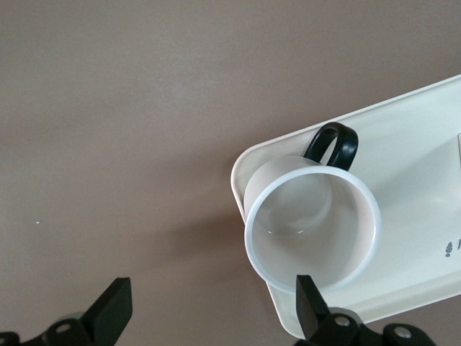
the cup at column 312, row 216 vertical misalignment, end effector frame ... Up 12 millimetres
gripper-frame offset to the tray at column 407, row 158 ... Right 181 millimetres, up 69 millimetres, forward 113 millimetres
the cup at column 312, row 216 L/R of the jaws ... Right
